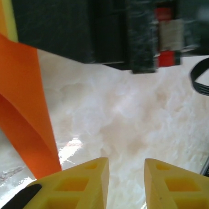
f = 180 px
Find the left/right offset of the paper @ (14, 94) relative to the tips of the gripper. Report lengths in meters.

left by 0.069 m

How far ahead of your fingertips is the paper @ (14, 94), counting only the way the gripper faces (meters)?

about 0.030 m

